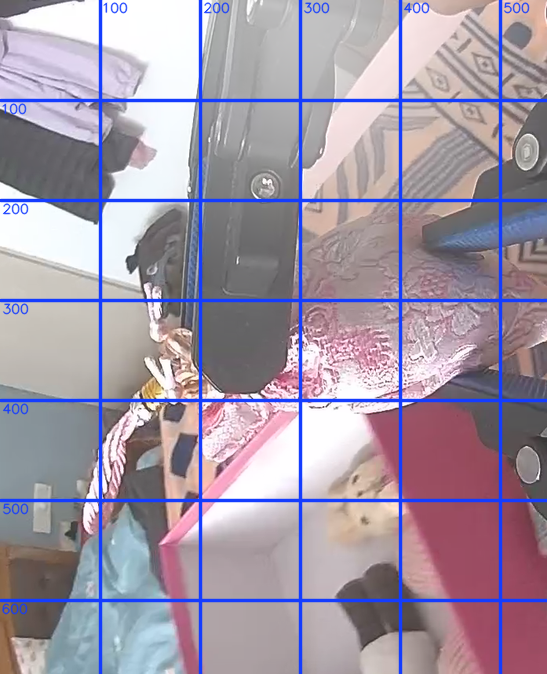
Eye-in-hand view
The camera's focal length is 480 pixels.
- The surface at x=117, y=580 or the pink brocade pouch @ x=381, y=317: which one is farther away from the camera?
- the surface at x=117, y=580
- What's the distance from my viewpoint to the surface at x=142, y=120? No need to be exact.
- 1425 mm
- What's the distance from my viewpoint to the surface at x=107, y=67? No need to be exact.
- 1189 mm
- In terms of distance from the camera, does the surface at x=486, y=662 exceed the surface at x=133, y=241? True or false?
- false
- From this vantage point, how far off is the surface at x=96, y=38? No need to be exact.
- 1179 mm
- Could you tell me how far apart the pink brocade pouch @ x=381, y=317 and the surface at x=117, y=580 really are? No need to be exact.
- 1349 mm
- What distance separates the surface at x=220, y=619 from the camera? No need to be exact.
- 330 mm
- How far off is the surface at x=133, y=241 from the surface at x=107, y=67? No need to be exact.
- 730 mm
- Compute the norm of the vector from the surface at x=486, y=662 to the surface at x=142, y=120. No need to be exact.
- 1611 mm
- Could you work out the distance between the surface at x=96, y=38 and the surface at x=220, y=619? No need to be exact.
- 1473 mm
